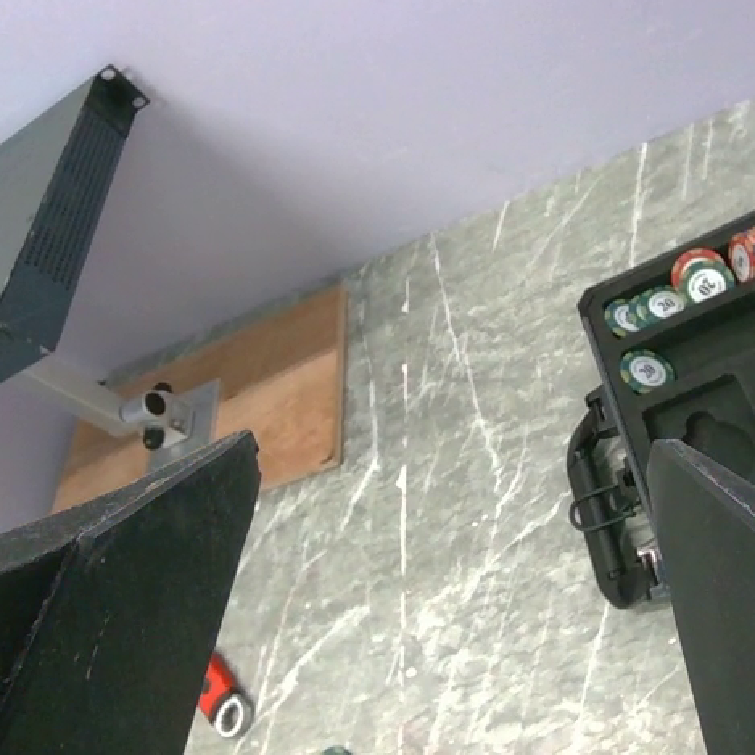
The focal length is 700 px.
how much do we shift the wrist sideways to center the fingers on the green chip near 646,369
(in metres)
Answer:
Right by 0.128 m.
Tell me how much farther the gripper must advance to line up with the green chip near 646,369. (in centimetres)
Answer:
24.3 cm.
